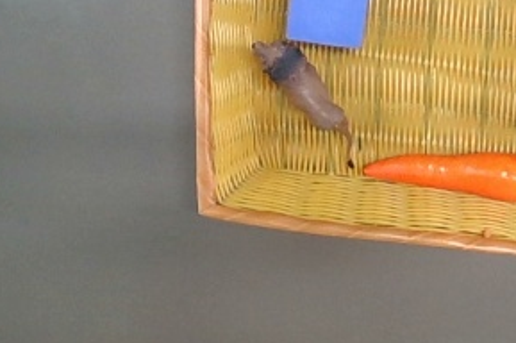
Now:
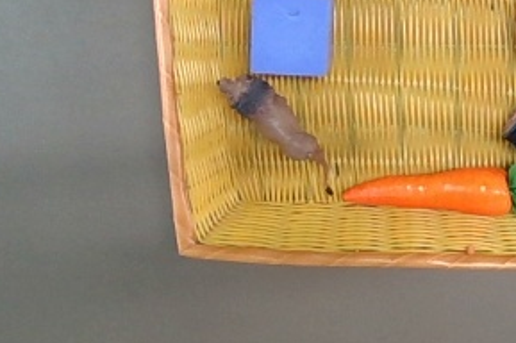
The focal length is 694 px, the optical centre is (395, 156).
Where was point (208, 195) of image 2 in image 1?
[231, 158]
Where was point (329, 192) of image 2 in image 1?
[350, 165]
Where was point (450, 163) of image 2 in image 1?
[473, 147]
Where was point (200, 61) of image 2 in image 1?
[235, 24]
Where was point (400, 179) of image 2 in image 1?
[423, 158]
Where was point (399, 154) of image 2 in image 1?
[422, 133]
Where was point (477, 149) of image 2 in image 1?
[501, 135]
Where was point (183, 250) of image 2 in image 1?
[202, 210]
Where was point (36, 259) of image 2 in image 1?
[53, 208]
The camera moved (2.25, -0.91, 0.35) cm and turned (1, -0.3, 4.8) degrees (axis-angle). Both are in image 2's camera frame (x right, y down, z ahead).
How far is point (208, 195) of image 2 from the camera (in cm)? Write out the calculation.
Same point in image 1: (231, 158)
Lens distortion: small
With the camera's turn undone = (231, 158) rotated by (-1, 0.3, -4.8) degrees = (236, 184)
Disparity in x = 236 − 208 = 28 px
Pixels from centre = 236 − 395 = -159 px
Depth = (focal length × move right − pixels from centre × move ahead) / disparity = (694 × 2.25 − (-159) × 0.35) / 28 = (1561.5 − (-55.65)) / 28 = 1617.15 / 28 = 57.8 cm
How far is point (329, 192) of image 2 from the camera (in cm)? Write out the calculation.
Same point in image 1: (350, 165)
Lens distortion: small
With the camera's turn undone = (350, 165) rotated by (-1, 0.3, -4.8) degrees = (355, 181)
Disparity in x = 355 − 329 = 26 px
Pixels from centre = 355 − 395 = -40 px
Depth = (focal length × move right − pixels from centre × move ahead) / disparity = (694 × 2.25 − (-40) × 0.35) / 26 = (1561.5 − (-14)) / 26 = 1575.5 / 26 = 60.6 cm
